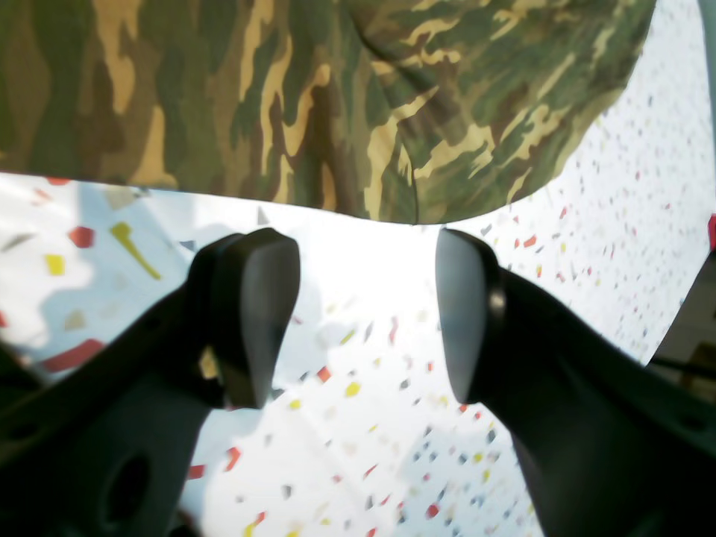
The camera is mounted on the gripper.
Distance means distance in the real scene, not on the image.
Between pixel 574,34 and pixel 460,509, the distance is 41.5 centimetres.
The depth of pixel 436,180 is 27.7 centimetres.
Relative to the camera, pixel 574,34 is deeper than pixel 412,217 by 9.0 centimetres.
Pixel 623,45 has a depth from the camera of 41.4 centimetres.
